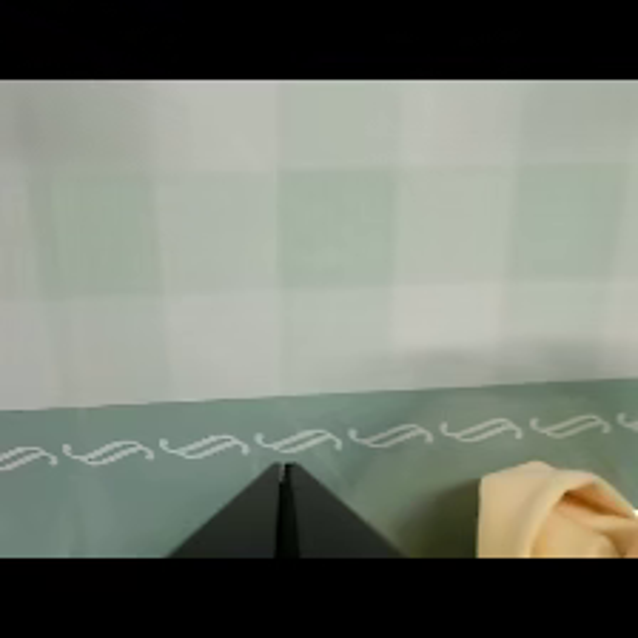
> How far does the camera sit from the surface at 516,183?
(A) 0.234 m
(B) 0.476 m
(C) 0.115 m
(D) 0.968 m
(A)
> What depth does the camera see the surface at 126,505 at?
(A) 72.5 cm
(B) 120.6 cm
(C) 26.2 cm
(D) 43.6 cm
(C)
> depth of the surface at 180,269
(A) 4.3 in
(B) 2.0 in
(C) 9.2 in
(C)
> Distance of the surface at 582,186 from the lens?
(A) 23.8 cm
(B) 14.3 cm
(A)
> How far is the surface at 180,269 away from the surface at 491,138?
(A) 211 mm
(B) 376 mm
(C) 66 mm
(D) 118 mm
(D)
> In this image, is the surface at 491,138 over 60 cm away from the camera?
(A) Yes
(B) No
(B)
